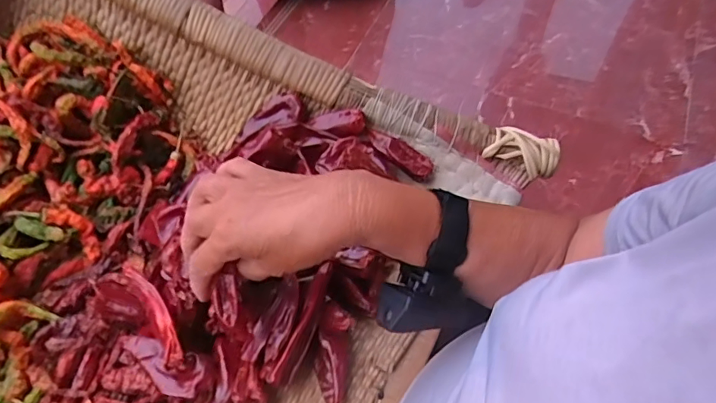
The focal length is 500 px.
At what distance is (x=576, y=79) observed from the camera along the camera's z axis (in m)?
1.29

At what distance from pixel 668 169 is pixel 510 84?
41.8 cm

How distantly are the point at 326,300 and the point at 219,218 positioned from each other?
0.447ft

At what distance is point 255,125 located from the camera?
0.54 m

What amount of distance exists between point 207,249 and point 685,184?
0.997ft

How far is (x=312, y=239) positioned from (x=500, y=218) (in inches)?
5.62

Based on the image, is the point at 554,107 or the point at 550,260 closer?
the point at 550,260

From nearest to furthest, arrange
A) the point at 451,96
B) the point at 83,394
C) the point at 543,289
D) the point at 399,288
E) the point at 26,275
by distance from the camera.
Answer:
the point at 543,289 < the point at 399,288 < the point at 83,394 < the point at 26,275 < the point at 451,96

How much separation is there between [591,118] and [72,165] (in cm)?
109.3

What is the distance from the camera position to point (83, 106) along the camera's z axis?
51.4cm

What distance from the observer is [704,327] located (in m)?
0.21

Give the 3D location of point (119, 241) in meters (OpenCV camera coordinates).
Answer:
(-0.228, 0.039, 0.489)

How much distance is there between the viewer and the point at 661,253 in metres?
0.26

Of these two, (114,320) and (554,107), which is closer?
(114,320)

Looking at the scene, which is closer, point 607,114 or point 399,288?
point 399,288

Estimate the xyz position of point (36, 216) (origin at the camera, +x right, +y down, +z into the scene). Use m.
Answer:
(-0.292, 0.014, 0.467)

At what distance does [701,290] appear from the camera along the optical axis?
0.23m

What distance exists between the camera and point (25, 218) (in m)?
0.46

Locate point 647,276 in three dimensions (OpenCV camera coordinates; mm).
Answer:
(151, 39, 257)

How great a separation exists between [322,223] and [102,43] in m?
0.39

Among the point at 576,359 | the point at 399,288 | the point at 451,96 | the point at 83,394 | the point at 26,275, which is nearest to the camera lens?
the point at 576,359

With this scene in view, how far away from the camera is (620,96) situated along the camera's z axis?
3.995ft

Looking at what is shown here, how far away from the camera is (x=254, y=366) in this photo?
1.325 feet
